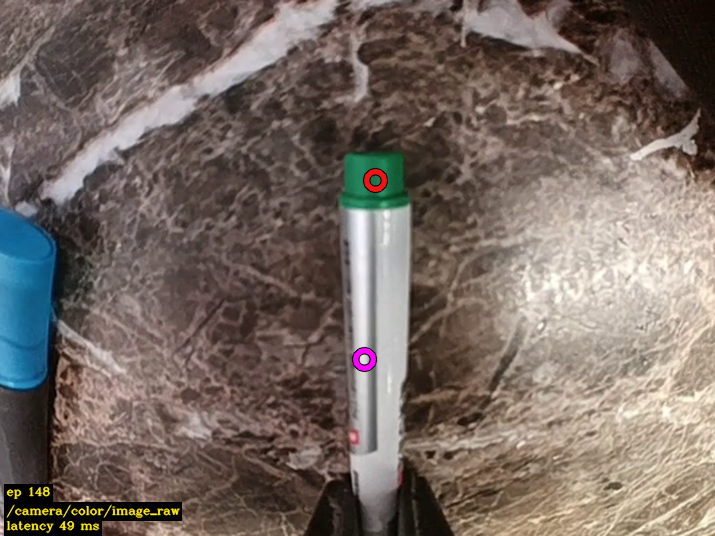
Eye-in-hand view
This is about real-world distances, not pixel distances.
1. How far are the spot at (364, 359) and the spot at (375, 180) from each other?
The distance is about 2.8 cm.
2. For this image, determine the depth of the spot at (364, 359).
It's 7.1 cm away.
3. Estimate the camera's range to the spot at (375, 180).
Close to 6.3 cm.
